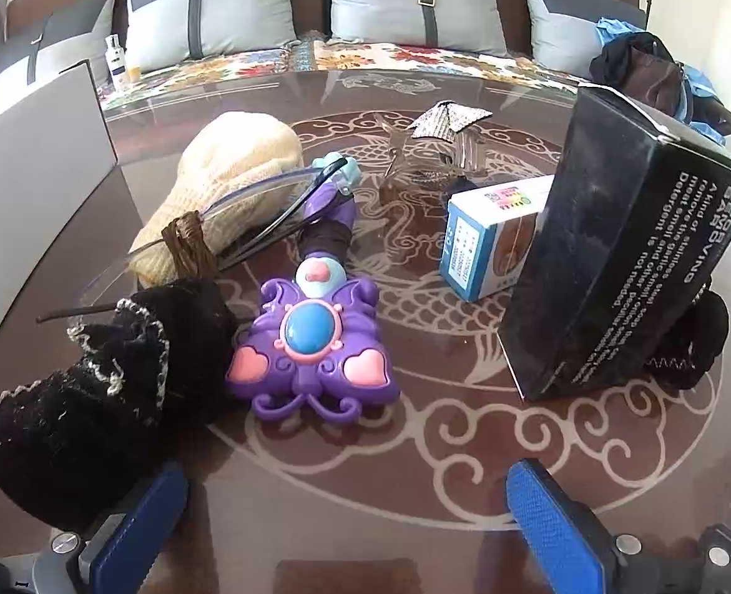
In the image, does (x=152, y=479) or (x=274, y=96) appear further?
(x=274, y=96)

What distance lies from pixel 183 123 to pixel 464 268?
1.028 ft

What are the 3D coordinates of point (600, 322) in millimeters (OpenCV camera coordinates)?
(69, 5, 97)

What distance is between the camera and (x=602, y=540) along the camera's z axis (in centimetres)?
5.9

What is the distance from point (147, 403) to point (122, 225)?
0.529 ft

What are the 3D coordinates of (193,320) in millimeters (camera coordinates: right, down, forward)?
(-50, 6, 104)

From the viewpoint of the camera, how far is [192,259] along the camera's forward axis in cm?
13.9

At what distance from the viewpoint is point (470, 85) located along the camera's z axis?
423 mm

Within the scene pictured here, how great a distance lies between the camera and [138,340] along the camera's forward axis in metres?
0.09

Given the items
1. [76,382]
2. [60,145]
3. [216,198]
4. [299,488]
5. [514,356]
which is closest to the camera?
[76,382]

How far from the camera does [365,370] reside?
112 millimetres

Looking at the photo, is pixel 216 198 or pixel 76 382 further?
pixel 216 198

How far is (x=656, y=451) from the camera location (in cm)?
11.2

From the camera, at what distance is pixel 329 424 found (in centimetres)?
12.0

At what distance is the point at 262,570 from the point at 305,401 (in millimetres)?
54

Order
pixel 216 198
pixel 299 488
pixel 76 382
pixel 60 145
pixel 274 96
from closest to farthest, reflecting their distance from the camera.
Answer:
pixel 76 382
pixel 299 488
pixel 216 198
pixel 60 145
pixel 274 96

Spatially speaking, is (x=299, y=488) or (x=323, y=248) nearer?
(x=299, y=488)

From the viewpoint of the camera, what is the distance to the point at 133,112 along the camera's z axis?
0.38 m

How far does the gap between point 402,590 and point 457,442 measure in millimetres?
51

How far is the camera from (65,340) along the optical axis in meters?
0.14

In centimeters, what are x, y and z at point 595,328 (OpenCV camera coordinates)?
(6.8, 0.7, 9.9)

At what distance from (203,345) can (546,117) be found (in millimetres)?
422

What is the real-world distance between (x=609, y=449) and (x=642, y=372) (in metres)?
0.05
